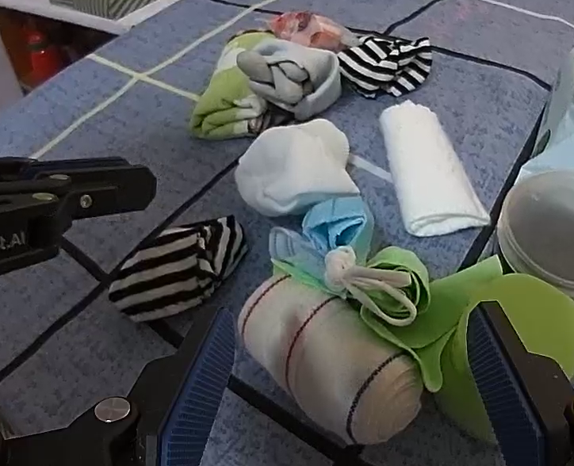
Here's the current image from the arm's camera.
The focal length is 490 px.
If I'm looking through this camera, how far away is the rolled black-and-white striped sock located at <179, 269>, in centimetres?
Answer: It's roughly 23.9 cm from the lens.
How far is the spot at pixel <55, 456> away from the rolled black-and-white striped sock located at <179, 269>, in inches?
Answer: Roughly 6.5 in.
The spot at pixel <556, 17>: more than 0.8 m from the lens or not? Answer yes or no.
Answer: No.
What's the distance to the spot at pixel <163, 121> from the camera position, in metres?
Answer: Maybe 0.367 m.
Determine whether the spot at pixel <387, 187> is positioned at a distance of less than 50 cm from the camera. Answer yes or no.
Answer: Yes.
